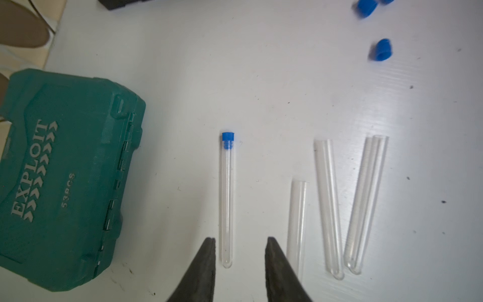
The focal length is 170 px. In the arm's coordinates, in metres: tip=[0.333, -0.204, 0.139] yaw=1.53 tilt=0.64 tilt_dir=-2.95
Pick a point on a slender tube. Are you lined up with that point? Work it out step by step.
Slender tube: at (376, 143)
Spot straight below the gripper: (257, 208)
Offset right in the image ≈ 0.143 m
Offset up in the image ≈ 0.074 m
Image right, in the arm's axes = (cos(yaw), sin(yaw)) = (cos(1.53), sin(1.53)) = (0.041, 0.999)
Image up, in the arm's axes = (-sin(yaw), cos(yaw)) = (-0.999, 0.041)
Move = offset right × image right + offset up × image up = 0.143 × (0.041, 0.999) + 0.074 × (-0.999, 0.041) = (-0.068, 0.146) m
New position = tip + move = (0.333, -0.204) + (-0.068, 0.146) = (0.265, -0.058) m
Length of the move = √((-0.068)² + 0.146²) = 0.161 m
Lined up (within 0.02 m)? 0.161 ≥ 0.02, so no
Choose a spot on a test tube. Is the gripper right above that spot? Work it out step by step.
Test tube: at (227, 135)
Spot straight below the gripper: (257, 208)
Offset right in the image ≈ -0.038 m
Offset up in the image ≈ 0.087 m
Image right, in the arm's axes = (cos(yaw), sin(yaw)) = (cos(1.53), sin(1.53)) = (0.041, 0.999)
Image up, in the arm's axes = (-sin(yaw), cos(yaw)) = (-0.999, 0.041)
Move = offset right × image right + offset up × image up = -0.038 × (0.041, 0.999) + 0.087 × (-0.999, 0.041) = (-0.088, -0.034) m
New position = tip + move = (0.333, -0.204) + (-0.088, -0.034) = (0.245, -0.238) m
Length of the move = √((-0.088)² + (-0.034)²) = 0.094 m
Lined up (within 0.02 m)? 0.094 ≥ 0.02, so no
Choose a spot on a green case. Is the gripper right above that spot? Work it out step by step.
Green case: at (73, 140)
Spot straight below the gripper: (257, 208)
Offset right in the image ≈ -0.219 m
Offset up in the image ≈ 0.078 m
Image right, in the arm's axes = (cos(yaw), sin(yaw)) = (cos(1.53), sin(1.53)) = (0.041, 0.999)
Image up, in the arm's axes = (-sin(yaw), cos(yaw)) = (-0.999, 0.041)
Move = offset right × image right + offset up × image up = -0.219 × (0.041, 0.999) + 0.078 × (-0.999, 0.041) = (-0.087, -0.216) m
New position = tip + move = (0.333, -0.204) + (-0.087, -0.216) = (0.246, -0.420) m
Length of the move = √((-0.087)² + (-0.216)²) = 0.233 m
Lined up (within 0.02 m)? 0.233 ≥ 0.02, so no
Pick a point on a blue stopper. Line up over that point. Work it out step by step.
Blue stopper: at (383, 50)
Spot straight below the gripper: (257, 208)
Offset right in the image ≈ 0.154 m
Offset up in the image ≈ 0.175 m
Image right, in the arm's axes = (cos(yaw), sin(yaw)) = (cos(1.53), sin(1.53)) = (0.041, 0.999)
Image up, in the arm's axes = (-sin(yaw), cos(yaw)) = (-0.999, 0.041)
Move = offset right × image right + offset up × image up = 0.154 × (0.041, 0.999) + 0.175 × (-0.999, 0.041) = (-0.169, 0.161) m
New position = tip + move = (0.333, -0.204) + (-0.169, 0.161) = (0.164, -0.043) m
Length of the move = √((-0.169)² + 0.161²) = 0.233 m
Lined up before the move (within 0.02 m)? 0.233 ≥ 0.02, so no
